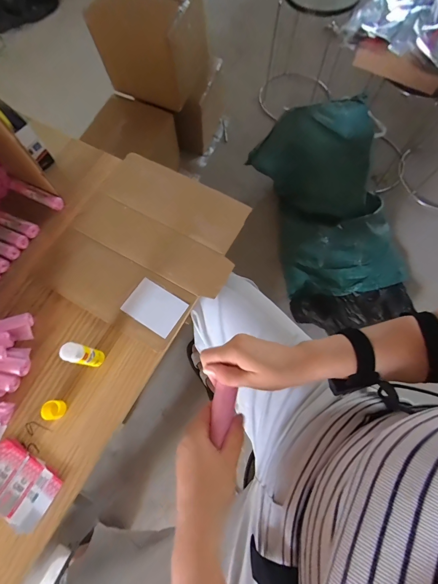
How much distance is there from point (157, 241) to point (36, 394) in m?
0.368

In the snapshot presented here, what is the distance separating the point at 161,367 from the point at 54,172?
65.4 cm

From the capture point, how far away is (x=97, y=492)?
2.914ft

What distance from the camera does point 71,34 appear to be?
1.822 metres

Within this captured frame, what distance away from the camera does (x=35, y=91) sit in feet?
6.219

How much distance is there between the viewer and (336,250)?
1.068m

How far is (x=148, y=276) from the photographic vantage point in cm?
60.0

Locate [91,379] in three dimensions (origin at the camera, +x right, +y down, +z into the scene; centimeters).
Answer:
(-23.7, 16.3, 54.4)

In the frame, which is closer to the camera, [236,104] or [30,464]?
[30,464]

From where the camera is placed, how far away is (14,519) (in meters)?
0.461

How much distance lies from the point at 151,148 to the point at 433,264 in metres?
1.495

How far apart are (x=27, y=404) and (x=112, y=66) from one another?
3.810ft

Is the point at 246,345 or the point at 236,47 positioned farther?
the point at 236,47

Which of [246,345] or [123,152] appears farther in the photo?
[123,152]

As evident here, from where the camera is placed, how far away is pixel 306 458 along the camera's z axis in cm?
40.1

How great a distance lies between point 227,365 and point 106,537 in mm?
595

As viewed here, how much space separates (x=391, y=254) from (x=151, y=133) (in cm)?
107.1

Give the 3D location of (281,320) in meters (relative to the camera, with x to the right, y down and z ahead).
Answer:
(0.119, 0.054, 0.559)

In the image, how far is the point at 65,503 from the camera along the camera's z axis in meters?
0.477

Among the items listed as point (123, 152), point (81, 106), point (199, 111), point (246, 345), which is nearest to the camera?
point (246, 345)

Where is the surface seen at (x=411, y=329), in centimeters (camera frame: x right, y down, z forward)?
(23.3, 4.5, 35.3)

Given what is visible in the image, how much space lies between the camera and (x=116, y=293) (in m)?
0.585

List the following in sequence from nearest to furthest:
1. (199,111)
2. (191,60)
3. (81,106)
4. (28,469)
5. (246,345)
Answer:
(246,345)
(28,469)
(191,60)
(199,111)
(81,106)
